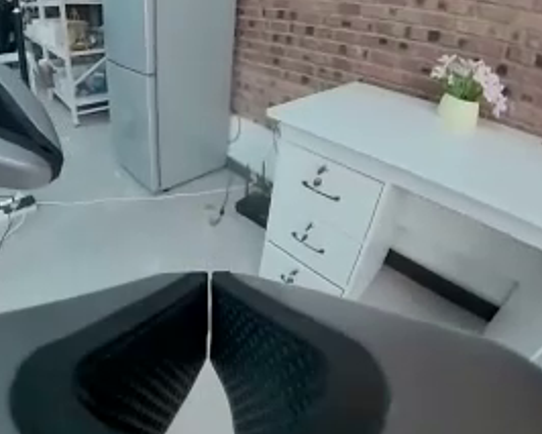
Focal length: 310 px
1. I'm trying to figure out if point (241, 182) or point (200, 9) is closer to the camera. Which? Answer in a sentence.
For point (241, 182) versus point (200, 9), closer to the camera is point (200, 9).
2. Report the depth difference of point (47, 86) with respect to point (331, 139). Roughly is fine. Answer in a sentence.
Behind point (331, 139), at a greater camera distance, sits point (47, 86), by 5 feet.
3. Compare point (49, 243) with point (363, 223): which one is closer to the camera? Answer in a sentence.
When point (49, 243) and point (363, 223) are compared by distance to the camera, the closer is point (363, 223).
